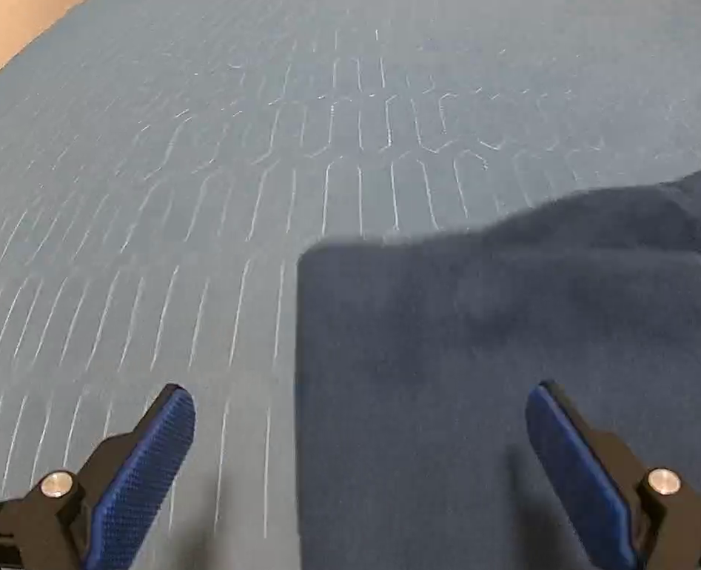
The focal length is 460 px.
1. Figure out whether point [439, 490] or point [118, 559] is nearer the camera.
Point [118, 559]
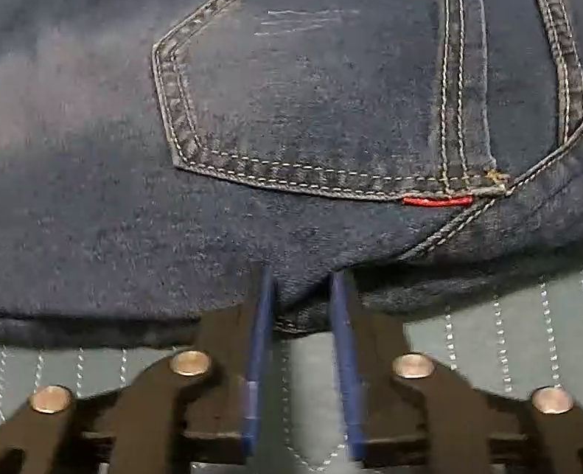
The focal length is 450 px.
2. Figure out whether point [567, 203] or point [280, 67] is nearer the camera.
Point [567, 203]
